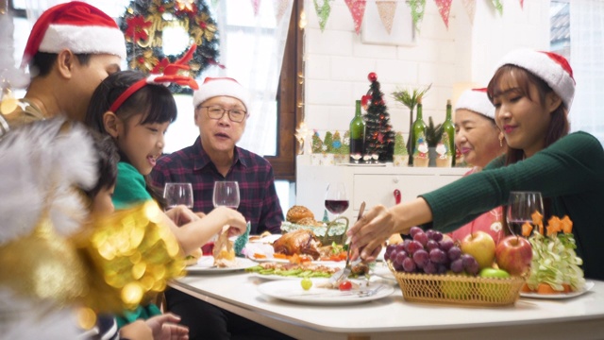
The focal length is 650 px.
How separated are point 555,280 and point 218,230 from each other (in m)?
0.96

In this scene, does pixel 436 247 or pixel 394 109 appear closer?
pixel 436 247

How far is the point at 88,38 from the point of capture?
2.18 metres

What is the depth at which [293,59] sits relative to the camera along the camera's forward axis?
5.12 m

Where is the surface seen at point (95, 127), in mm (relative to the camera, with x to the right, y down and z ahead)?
(-639, -133, 2025)

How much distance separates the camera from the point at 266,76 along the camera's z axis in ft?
15.9

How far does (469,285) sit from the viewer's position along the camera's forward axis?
1433mm

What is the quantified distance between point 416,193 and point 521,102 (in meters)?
2.56

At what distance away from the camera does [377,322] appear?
4.02 ft

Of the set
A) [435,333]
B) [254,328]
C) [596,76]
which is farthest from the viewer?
[596,76]

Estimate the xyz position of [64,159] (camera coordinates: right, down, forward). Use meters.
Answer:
(-0.10, 0.00, 0.26)

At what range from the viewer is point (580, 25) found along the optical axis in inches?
220

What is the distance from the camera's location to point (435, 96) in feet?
17.8

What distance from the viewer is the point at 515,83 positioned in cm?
219

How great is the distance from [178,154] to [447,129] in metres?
2.30

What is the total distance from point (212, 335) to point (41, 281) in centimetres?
227

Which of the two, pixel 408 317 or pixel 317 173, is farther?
pixel 317 173

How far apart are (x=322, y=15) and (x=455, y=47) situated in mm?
1231

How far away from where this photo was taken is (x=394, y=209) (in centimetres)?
167

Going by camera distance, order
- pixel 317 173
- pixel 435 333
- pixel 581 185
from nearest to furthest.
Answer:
pixel 435 333, pixel 581 185, pixel 317 173

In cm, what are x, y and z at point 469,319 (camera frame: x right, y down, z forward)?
(33, 30, 129)

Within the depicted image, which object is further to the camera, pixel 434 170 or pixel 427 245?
pixel 434 170

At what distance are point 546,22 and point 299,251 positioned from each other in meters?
4.13
